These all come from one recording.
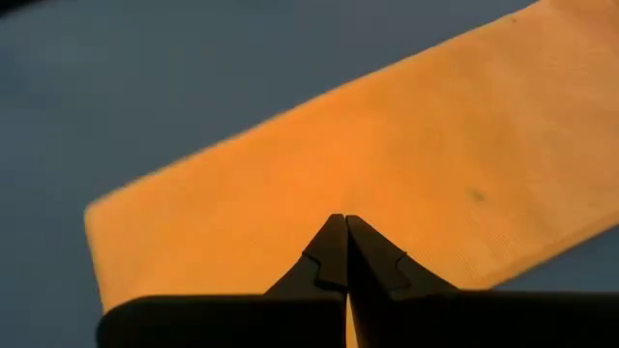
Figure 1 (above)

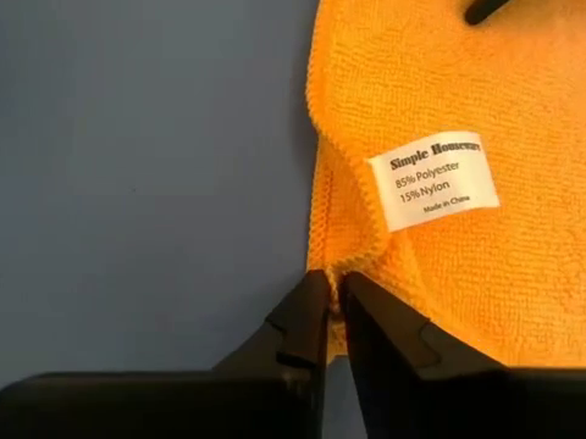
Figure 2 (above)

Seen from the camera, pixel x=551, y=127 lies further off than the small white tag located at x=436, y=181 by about 2.6 cm.
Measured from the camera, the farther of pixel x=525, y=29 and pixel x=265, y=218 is pixel x=525, y=29.
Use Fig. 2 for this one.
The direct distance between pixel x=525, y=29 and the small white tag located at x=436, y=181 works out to 7.9 cm.
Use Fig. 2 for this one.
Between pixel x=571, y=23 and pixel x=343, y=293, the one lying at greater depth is pixel x=571, y=23.
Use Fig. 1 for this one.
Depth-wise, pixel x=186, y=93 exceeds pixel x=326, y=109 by 4.4 cm.
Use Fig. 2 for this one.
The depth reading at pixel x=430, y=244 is 12.4 cm.
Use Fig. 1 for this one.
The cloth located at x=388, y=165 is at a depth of 20.1 cm.
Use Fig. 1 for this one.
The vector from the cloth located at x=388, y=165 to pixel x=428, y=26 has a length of 15.0 cm.
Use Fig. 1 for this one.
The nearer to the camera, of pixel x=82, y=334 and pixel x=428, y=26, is pixel x=82, y=334.
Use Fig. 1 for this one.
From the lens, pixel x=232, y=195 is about 21.0 cm away.
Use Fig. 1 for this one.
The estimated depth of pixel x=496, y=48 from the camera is 23.8 cm.
